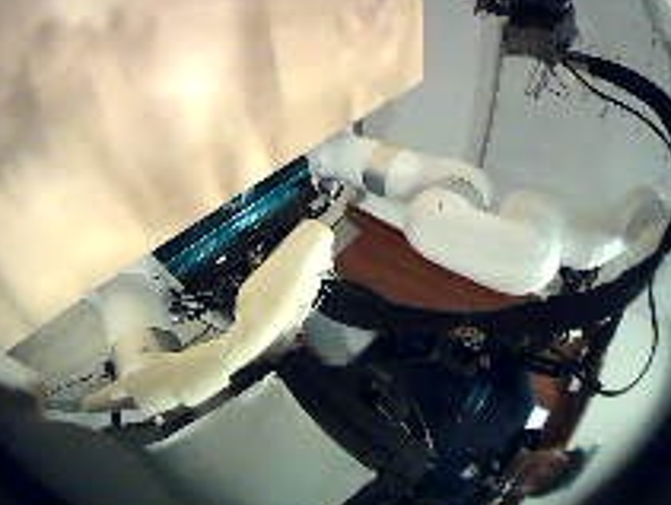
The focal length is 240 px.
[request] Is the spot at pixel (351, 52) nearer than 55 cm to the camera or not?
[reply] yes
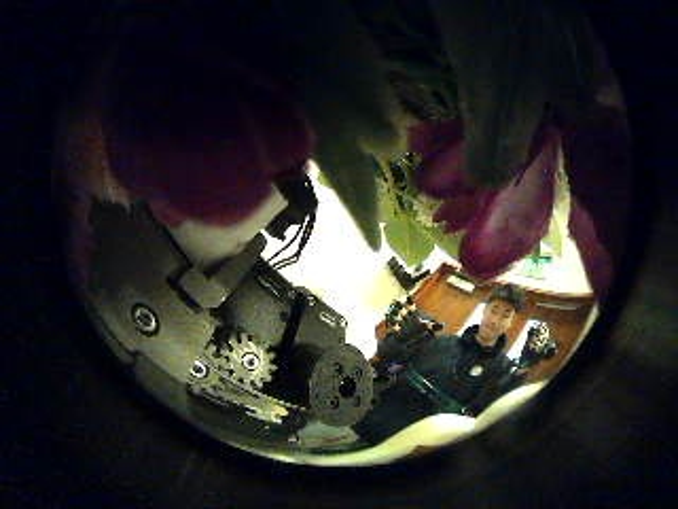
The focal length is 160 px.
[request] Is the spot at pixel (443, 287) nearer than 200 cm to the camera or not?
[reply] yes
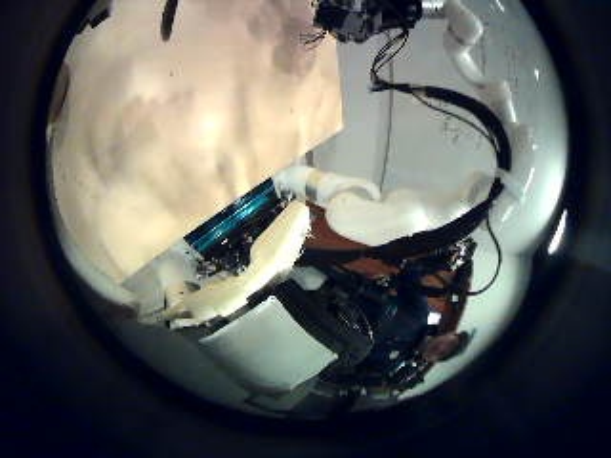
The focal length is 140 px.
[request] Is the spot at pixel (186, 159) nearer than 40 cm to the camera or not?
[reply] yes
